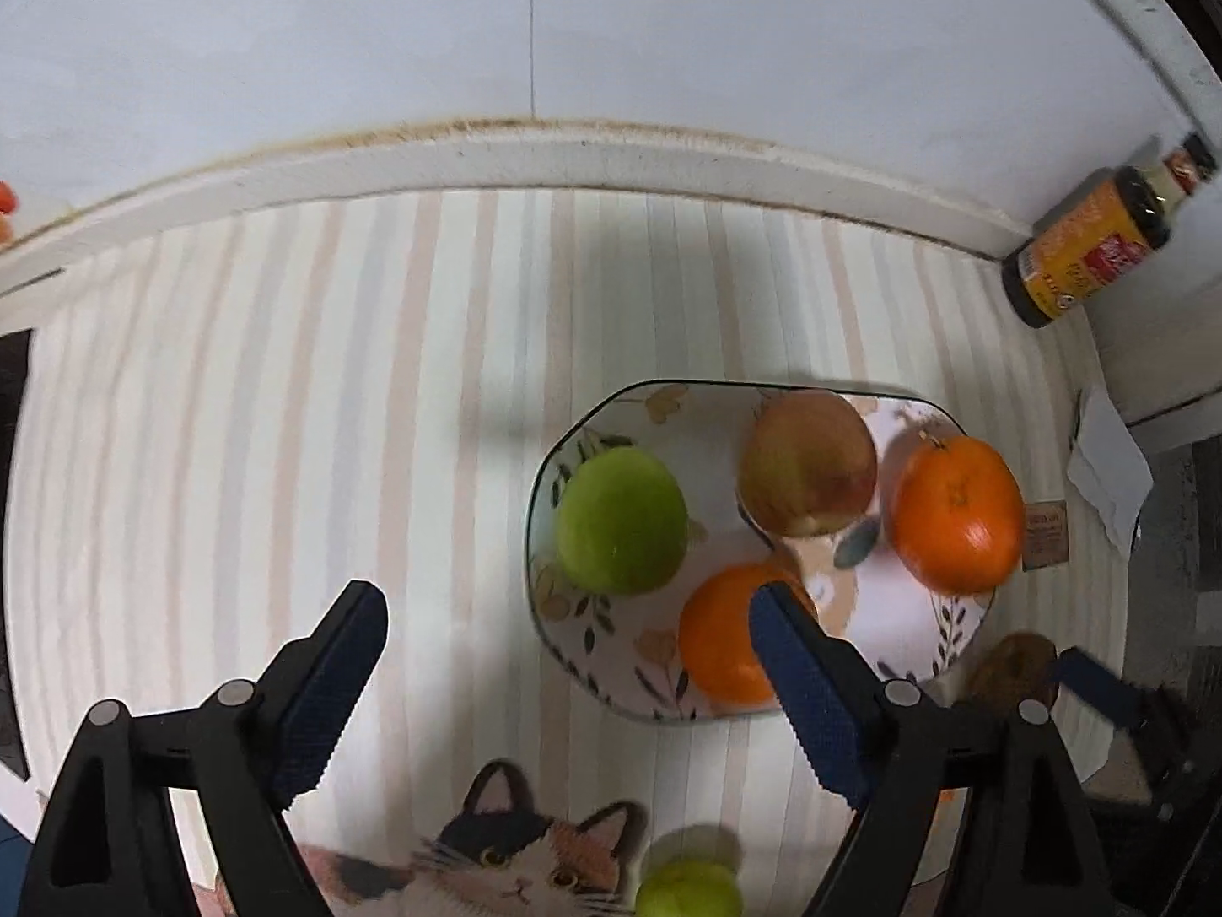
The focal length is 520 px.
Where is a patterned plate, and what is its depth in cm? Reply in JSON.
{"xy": [620, 644], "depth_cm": 22.6}
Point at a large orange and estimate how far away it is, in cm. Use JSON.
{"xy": [957, 510], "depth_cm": 18.8}
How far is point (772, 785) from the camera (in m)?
0.221
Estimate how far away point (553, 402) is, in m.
0.264
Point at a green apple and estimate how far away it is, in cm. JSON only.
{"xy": [620, 515], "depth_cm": 19.6}
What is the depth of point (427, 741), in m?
0.222
